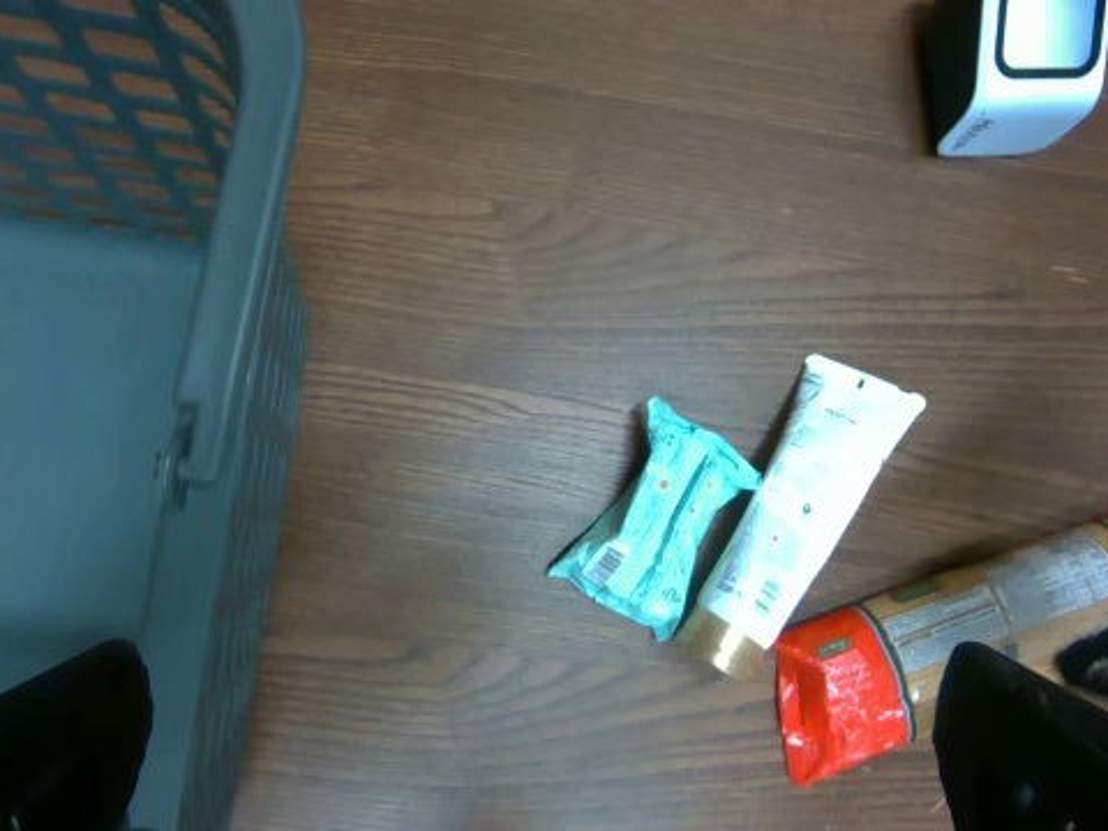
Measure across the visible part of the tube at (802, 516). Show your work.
True span ≈ 20.5 cm
Edges: (730, 674), (868, 375)
Apparent span = √((868 − 730)² + (674 − 375)²) = 329 px
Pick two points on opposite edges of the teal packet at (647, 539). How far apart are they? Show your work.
True span ≈ 12.3 cm
Edges: (607, 609), (711, 431)
Apparent span = √((711 − 607)² + (609 − 431)²) = 206 px
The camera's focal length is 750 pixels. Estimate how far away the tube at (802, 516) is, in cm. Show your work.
Depth = focal length × true span ÷ apparent span = 750 × 20.5 ÷ 329 = 46.7 cm
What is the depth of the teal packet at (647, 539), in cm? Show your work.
Depth = focal length × true span ÷ apparent span = 750 × 12.3 ÷ 206 = 44.8 cm
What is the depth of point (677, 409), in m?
0.487
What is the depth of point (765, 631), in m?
0.426
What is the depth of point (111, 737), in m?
0.088
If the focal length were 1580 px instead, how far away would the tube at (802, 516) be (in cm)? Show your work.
Depth = focal length × true span ÷ apparent span = 1580 × 20.5 ÷ 329 = 98.4 cm
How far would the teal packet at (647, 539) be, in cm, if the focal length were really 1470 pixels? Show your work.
Depth = focal length × true span ÷ apparent span = 1470 × 12.3 ÷ 206 = 87.8 cm
